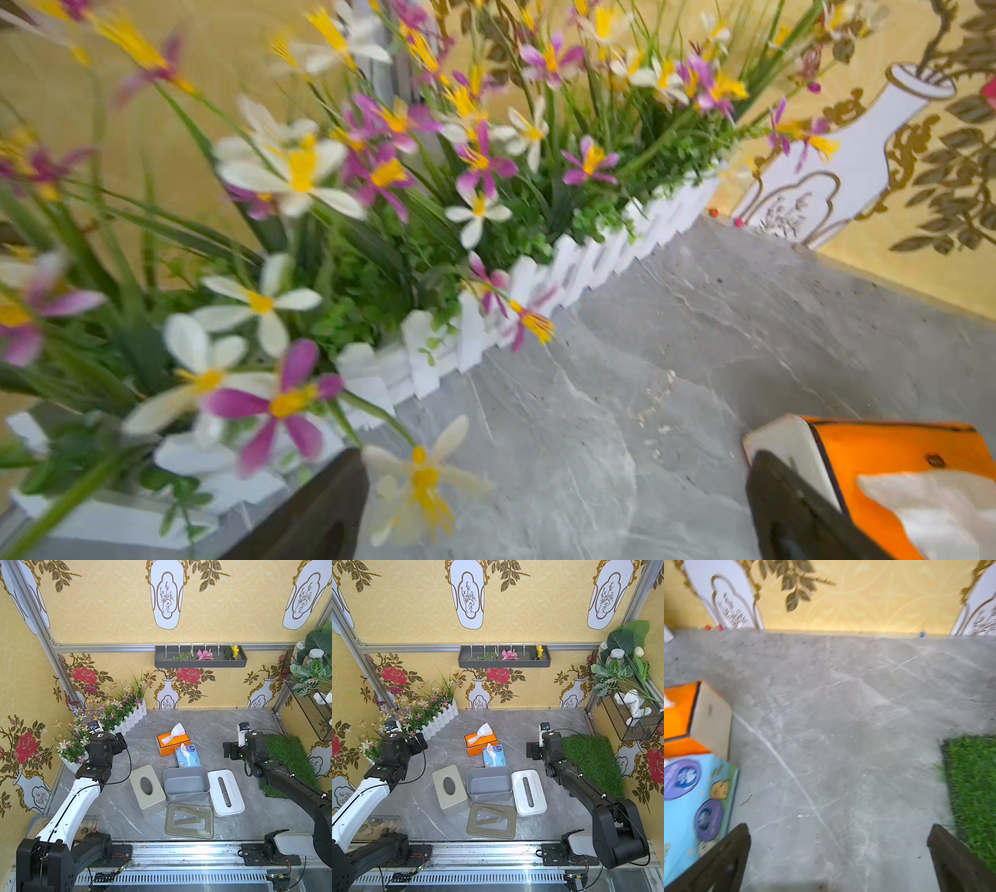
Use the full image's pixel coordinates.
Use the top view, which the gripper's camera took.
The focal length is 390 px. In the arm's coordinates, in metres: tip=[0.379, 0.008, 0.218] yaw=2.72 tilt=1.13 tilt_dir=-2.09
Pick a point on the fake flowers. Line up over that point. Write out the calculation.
Fake flowers: pixel (472, 165)
Going straight down, the gripper lands at: (486, 531)
Gap right in the picture ≈ -0.033 m
Gap up in the picture ≈ 0.135 m
Picture right, in the arm's axes = (cos(yaw), sin(yaw)) = (cos(2.72), sin(2.72)) = (-0.912, 0.409)
Picture up, in the arm's axes = (-sin(yaw), cos(yaw)) = (-0.409, -0.912)
Move = gap right × picture right + gap up × picture up = -0.033 × (-0.912, 0.409) + 0.135 × (-0.409, -0.912) = (-0.025, -0.137) m
New position = tip + move = (0.379, 0.008) + (-0.025, -0.137) = (0.354, -0.129) m
Distance to move = √((-0.025)² + (-0.137)²) = 0.139 m
Lined up to begin with (within 0.02 m)? 0.139 ≥ 0.02, so no
